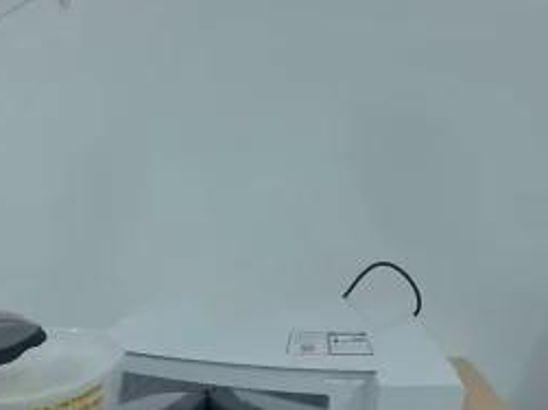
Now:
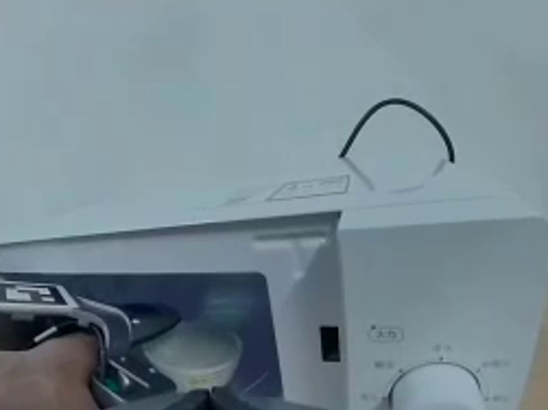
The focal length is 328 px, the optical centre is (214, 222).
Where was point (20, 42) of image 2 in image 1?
[54, 116]
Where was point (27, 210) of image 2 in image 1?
[29, 272]
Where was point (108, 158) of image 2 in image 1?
[124, 243]
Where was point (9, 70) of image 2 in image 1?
[38, 139]
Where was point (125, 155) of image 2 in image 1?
[142, 245]
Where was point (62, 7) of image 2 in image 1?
[103, 98]
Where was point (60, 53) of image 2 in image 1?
[93, 139]
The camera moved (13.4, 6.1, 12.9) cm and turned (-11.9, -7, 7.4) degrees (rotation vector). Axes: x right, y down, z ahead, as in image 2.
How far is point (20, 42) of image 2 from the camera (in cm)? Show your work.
Same point in image 1: (54, 116)
Lens distortion: too large to triangulate
Estimated depth ≈ 88.0 cm
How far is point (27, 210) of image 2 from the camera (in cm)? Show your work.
Same point in image 1: (29, 272)
Lens distortion: too large to triangulate
Estimated depth ≈ 105.9 cm
